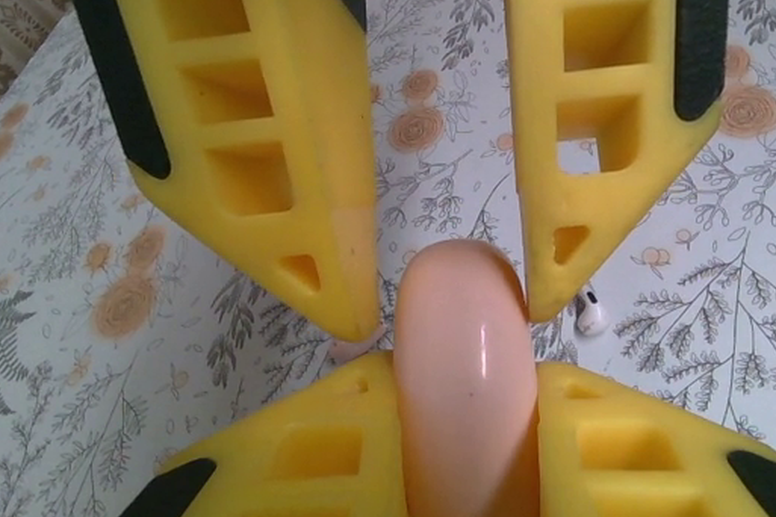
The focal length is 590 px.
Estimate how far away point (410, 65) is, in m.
0.436
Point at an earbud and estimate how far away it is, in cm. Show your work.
Position in the image: (592, 324)
Edges: (592, 292), (592, 336)
Size in the image = 336 - 292 = 44 px
True size: about 2.1 cm
Depth = focal length * true size / size in the image = 590 * 2.1 / 44 = 28.2 cm
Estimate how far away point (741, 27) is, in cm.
37.3
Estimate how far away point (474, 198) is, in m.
0.353
